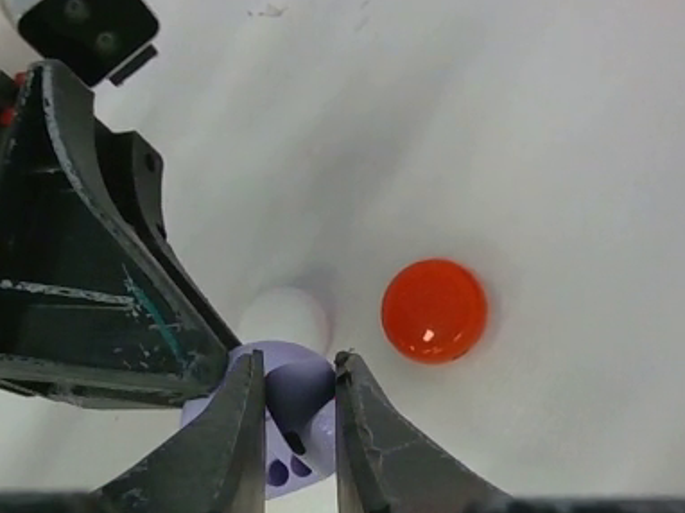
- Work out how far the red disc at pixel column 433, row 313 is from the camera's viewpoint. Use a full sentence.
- The red disc at pixel column 433, row 313 has a depth from the camera of 31.4 cm.
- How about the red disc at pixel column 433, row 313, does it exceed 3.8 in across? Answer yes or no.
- No.
